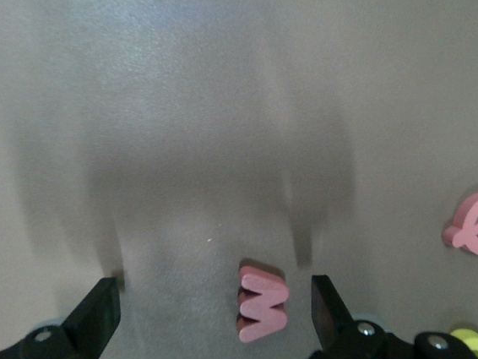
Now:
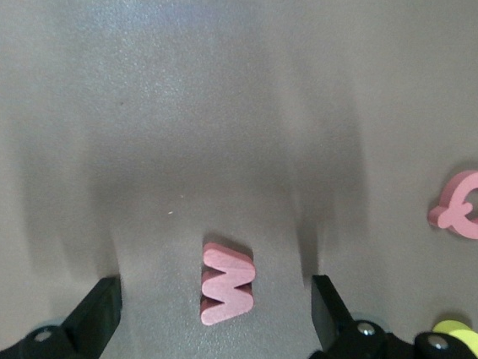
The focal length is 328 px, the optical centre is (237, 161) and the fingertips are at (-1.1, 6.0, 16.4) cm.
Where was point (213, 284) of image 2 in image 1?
[250, 305]
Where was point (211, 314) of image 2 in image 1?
[248, 332]
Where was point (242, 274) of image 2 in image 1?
[277, 295]
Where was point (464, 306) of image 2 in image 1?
[475, 316]
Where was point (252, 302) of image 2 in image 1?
[286, 320]
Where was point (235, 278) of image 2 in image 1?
[270, 298]
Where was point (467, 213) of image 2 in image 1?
out of view
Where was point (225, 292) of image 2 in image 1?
[261, 312]
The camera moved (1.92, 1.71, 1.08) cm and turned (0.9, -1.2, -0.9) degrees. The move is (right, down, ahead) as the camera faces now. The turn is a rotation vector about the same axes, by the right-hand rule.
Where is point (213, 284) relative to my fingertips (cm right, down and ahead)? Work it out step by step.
In image 1: (250, 305)
Lens distortion: small
Without the rotation = (250, 305) rotated by (-0.9, 1.2, 0.9) degrees = (255, 312)
Shift in x = 255 - 213 = 42 px
Pixels from centre = 255 - 237 = 18 px
Depth = (focal length * move right - pixels from centre * move ahead) / shift = (328 * 1.92 - 18 * 1.08) / 42 = (629.76 - 19.44) / 42 = 610.32 / 42 = 14.5 cm
Right of the camera = (x - centre x) * depth / focal length = (213 - 237) * 14.5 / 328 = -1.1 cm
Down from the camera = (y - centre y) * depth / focal length = (284 - 161) * 14.5 / 328 = 5.4 cm
Offset = (right, down, depth) - fingertips = (-1.1, 5.4, 14.5) - (-1.1, 6.0, 16.4) = (0.0, -0.6, -1.9) cm
Between the fingers? yes
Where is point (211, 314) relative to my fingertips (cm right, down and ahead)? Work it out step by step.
In image 1: (248, 332)
Lens distortion: small
Without the rotation = (248, 332) rotated by (-0.9, 1.2, 0.9) degrees = (252, 339)
Shift in x = 252 - 211 = 41 px
Pixels from centre = 252 - 237 = 15 px
Depth = (focal length * move right - pixels from centre * move ahead) / shift = (328 * 1.92 - 15 * 1.08) / 41 = (629.76 - 16.2) / 41 = 613.56 / 41 = 15.0 cm
Right of the camera = (x - centre x) * depth / focal length = (211 - 237) * 15.0 / 328 = -1.2 cm
Down from the camera = (y - centre y) * depth / focal length = (314 - 161) * 15.0 / 328 = 7.0 cm
Offset = (right, down, depth) - fingertips = (-1.2, 7.0, 15.0) - (-1.1, 6.0, 16.4) = (-0.1, 1.0, -1.4) cm
Between the fingers? yes
